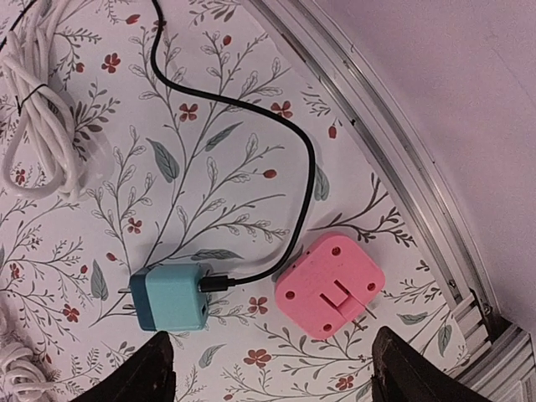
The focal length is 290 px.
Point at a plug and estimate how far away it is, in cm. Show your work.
Location: (330, 285)
Endpoints: (294, 321), (364, 251)
Span in pixels = sqrt((364 - 294)^2 + (321 - 251)^2) = 99 px
Actual span: about 6.3 cm
Depth = focal length * actual span / span in pixels = 290 * 6.3 / 99 = 18.5 cm
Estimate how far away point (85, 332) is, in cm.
19.2
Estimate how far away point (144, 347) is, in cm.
7.7
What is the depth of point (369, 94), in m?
0.187
